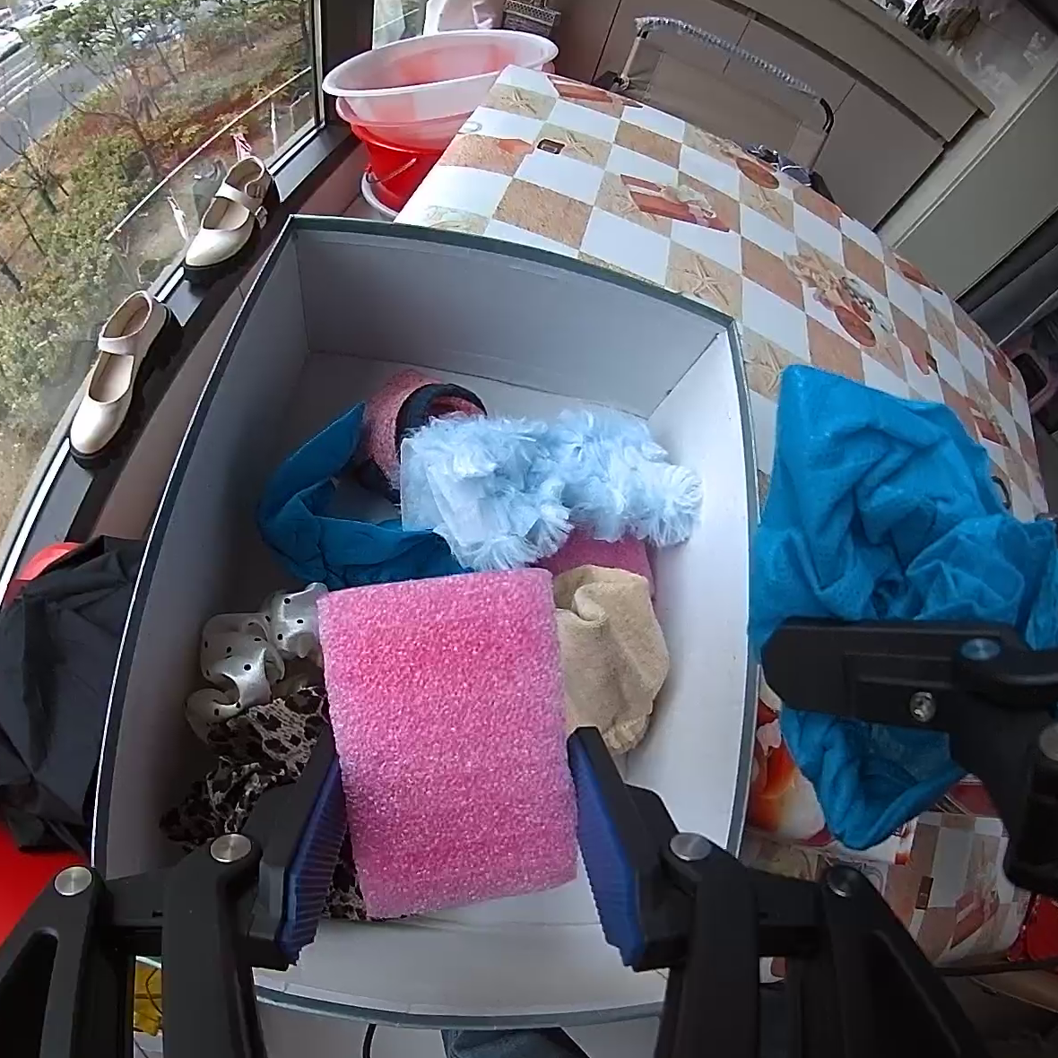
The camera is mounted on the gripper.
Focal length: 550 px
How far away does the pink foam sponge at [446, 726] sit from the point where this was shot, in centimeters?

Approximately 10 cm.

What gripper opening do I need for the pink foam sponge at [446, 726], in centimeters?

Approximately 5 cm.

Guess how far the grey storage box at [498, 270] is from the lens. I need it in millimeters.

Approximately 205 mm.

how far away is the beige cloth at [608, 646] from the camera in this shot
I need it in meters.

Approximately 0.20 m.

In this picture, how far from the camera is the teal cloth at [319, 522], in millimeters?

Approximately 212 mm.

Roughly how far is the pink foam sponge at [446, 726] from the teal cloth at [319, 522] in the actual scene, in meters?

Approximately 0.13 m.

